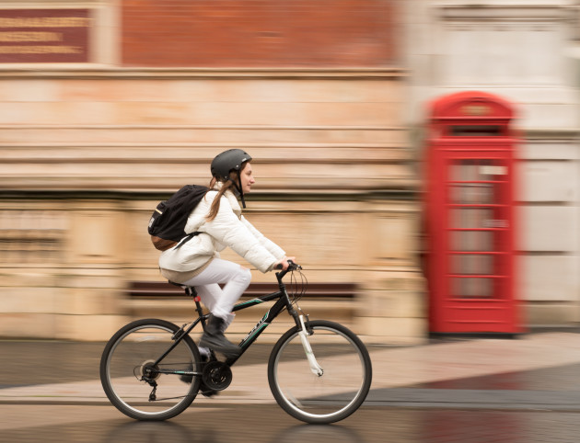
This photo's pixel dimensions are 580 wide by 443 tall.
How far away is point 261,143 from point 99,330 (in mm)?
2444

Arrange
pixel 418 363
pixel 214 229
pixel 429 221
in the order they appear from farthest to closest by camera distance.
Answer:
pixel 429 221, pixel 418 363, pixel 214 229

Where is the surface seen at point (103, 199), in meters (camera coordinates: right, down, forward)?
(-1.82, -0.21, 8.81)

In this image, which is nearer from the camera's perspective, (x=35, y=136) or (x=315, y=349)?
(x=315, y=349)

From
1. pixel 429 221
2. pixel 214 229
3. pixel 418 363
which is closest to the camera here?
pixel 214 229

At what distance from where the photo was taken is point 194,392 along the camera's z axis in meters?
5.58

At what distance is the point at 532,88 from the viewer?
1009 cm

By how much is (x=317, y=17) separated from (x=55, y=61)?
2.75 metres

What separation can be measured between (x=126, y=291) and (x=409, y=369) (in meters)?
3.00

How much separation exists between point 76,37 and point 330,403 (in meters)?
5.49

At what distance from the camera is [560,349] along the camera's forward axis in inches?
333

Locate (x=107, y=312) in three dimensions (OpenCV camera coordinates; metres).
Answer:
(-1.75, 0.88, 8.62)

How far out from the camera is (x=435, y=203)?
348 inches

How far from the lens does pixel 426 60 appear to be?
10141 mm

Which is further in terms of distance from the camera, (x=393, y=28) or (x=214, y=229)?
(x=393, y=28)

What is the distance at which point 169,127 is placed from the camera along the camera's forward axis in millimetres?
9219

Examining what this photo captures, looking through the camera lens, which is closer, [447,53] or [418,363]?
[418,363]

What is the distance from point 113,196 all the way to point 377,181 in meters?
2.60

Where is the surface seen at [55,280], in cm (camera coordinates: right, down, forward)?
(-227, 57, 870)

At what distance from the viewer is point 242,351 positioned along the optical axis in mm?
5551

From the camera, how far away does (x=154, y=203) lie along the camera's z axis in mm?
8984

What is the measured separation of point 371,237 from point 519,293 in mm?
1716

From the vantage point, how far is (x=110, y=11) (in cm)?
928
